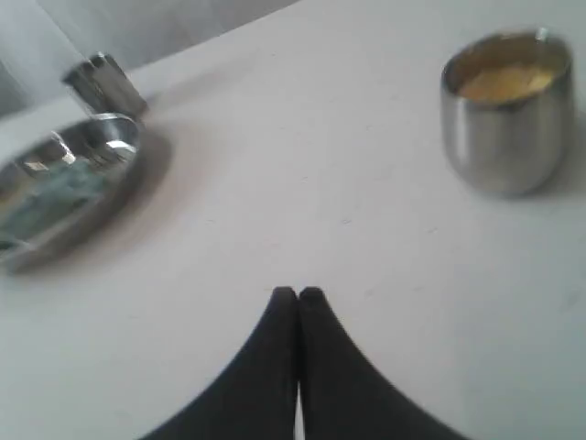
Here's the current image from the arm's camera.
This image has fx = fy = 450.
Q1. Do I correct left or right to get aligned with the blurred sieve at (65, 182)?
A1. left

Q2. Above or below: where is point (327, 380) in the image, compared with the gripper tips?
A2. below

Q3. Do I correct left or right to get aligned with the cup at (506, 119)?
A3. right

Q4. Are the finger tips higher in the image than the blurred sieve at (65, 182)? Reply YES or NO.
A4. NO

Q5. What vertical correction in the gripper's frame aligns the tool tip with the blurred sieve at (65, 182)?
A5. 8.1 cm down

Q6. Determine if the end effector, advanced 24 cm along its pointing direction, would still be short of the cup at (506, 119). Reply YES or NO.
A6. NO

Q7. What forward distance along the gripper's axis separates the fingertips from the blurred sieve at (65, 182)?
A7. 35.9 cm

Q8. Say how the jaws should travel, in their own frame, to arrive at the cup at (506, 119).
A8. 11.2 cm right; 2.7 cm up; 13.9 cm forward

